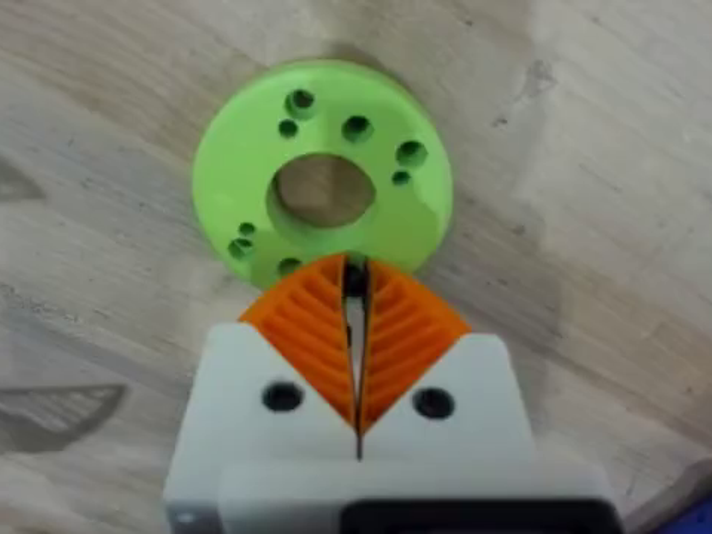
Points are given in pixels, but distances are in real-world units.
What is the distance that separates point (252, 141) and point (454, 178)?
7.5 cm

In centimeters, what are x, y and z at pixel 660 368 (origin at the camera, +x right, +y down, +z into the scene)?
(14.1, 4.7, 25.3)

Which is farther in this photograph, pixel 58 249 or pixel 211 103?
pixel 58 249

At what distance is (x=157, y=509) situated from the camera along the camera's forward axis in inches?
11.98

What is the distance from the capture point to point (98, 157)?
0.644 feet

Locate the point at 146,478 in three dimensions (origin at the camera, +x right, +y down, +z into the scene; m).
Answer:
(-0.112, 0.113, 0.290)

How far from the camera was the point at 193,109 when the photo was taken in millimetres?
188

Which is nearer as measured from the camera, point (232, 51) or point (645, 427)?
point (232, 51)

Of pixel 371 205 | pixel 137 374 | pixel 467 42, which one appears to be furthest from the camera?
pixel 137 374

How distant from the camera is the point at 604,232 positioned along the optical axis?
21.6cm

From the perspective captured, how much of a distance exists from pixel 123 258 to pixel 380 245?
10.4 cm

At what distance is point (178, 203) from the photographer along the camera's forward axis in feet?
0.68

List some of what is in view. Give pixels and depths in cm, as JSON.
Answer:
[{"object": "disc", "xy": [318, 187], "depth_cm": 20.2}]

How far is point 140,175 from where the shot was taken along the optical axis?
0.20m

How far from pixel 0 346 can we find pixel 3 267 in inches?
1.75

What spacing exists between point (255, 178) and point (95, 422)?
0.16 meters

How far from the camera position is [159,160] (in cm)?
19.7

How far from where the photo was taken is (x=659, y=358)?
0.25 meters
